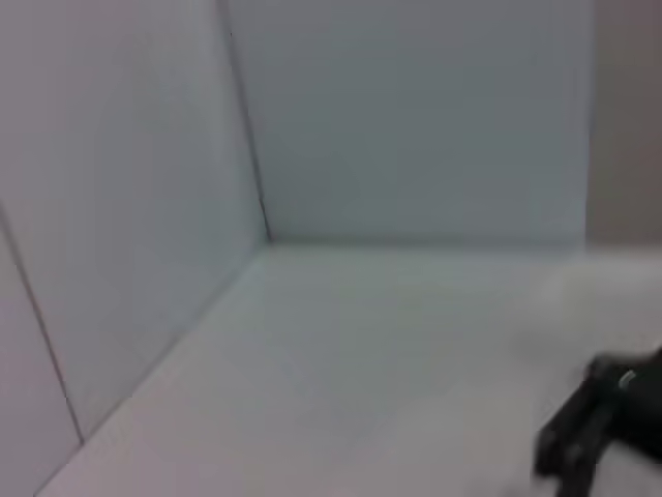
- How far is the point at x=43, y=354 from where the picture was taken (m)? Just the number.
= 0.495
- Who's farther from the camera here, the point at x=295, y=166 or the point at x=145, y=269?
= point at x=295, y=166
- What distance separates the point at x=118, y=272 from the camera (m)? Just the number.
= 0.571
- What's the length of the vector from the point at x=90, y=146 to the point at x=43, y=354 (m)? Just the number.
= 0.173
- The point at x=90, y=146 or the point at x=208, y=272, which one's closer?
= point at x=90, y=146
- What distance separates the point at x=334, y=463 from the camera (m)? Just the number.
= 0.478
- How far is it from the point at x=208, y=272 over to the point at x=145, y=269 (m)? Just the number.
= 0.115
